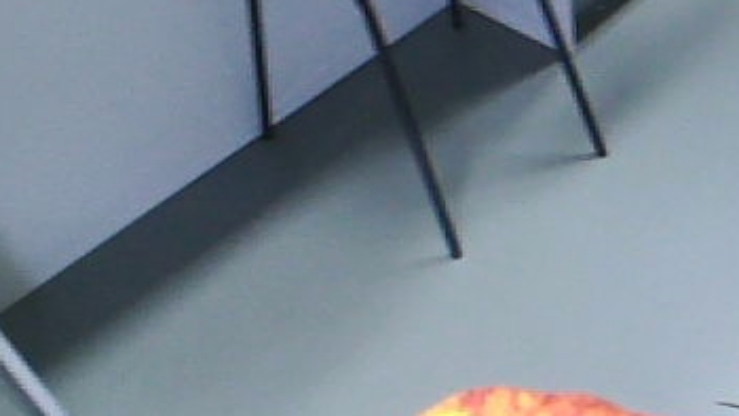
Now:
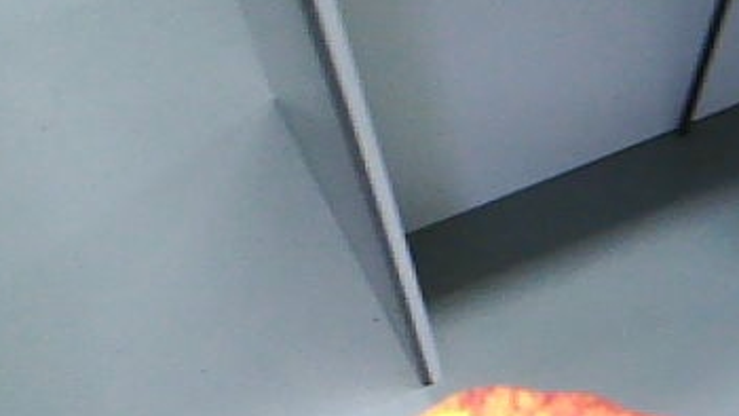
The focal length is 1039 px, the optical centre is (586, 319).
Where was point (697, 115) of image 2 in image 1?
[276, 117]
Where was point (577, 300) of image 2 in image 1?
[203, 319]
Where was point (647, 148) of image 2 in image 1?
[236, 160]
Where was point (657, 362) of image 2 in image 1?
[297, 350]
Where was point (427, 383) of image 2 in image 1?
out of view
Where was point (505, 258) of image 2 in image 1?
[119, 302]
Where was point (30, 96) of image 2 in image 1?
out of view
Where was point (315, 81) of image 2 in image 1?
out of view
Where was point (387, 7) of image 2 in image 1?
out of view
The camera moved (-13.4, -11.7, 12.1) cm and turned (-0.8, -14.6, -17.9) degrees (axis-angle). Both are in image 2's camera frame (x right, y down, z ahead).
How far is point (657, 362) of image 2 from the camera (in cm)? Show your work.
In image 1: (297, 350)
Lens distortion: small
Without the rotation = (297, 350) rotated by (0.8, 14.6, 17.9) degrees = (571, 288)
Parallax in x = 571 − 657 = -86 px
Pixels from centre = 571 − 586 = -15 px
Depth = (focal length × move right − pixels from centre × move ahead) / parallax = (1039 × (-13.4) − (-15) × 12.1) / (-86) = (-13922.6 − (-181.5)) / (-86) = -13741.1 / (-86) = 159.8 cm
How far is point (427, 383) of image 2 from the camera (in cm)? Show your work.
In image 1: out of view, so can't triangulate
Depth ≈ 159.9 cm
